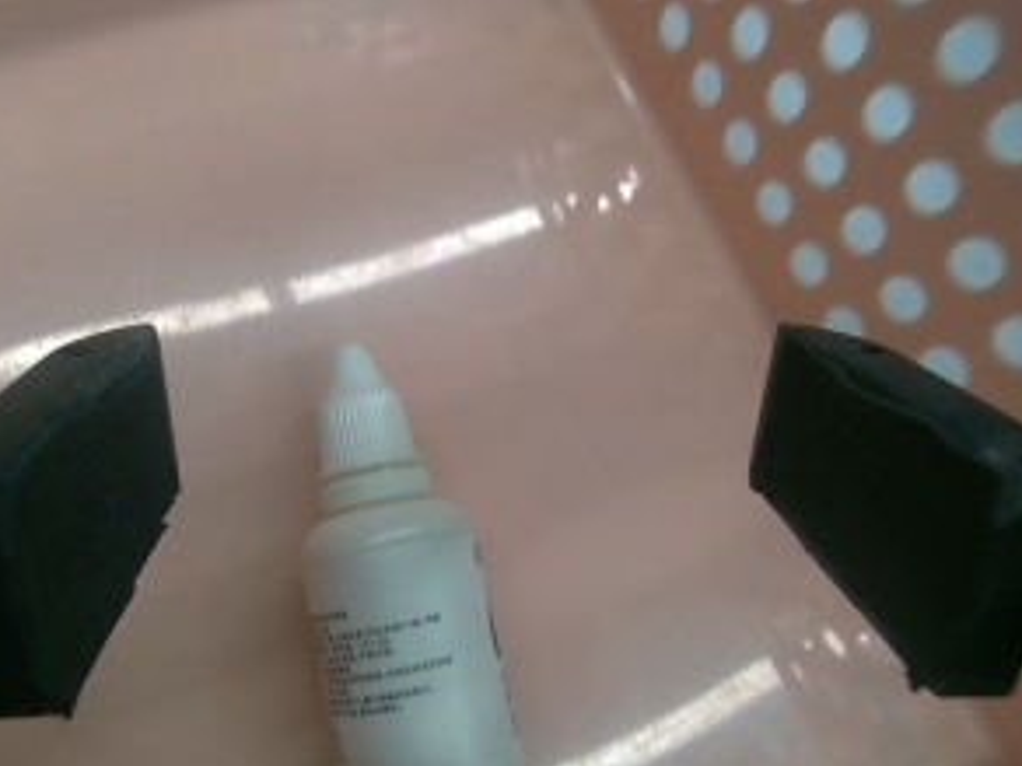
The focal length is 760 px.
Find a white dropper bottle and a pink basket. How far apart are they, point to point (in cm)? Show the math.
White dropper bottle: at (407, 610), depth: about 11.9 cm
Pink basket: at (911, 155), depth: about 12.9 cm
Difference in the image plane: about 11.4 cm
Depth difference = 12.9 - 11.9 = 1.0 cm
Straight-line distance = sqrt(difference in the image plane^2 + depth difference^2) = sqrt(11.4^2 + 1.0^2) = 11.4 cm
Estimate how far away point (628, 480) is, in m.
0.164
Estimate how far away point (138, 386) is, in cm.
9.5
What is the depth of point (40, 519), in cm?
7.1
